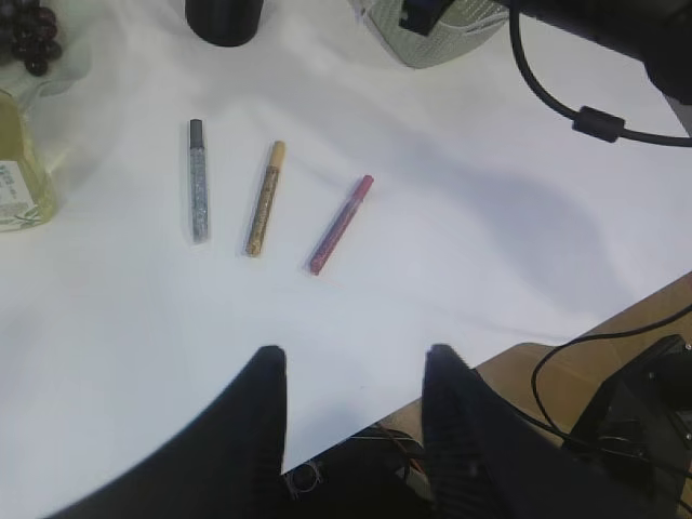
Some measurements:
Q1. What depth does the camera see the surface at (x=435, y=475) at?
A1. 10.7 centimetres

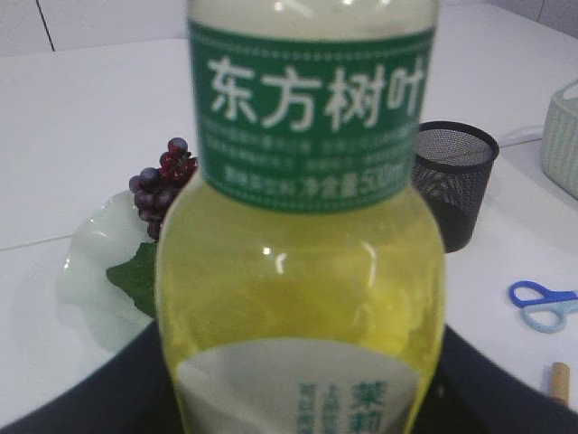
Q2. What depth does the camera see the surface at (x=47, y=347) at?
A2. 36.9 centimetres

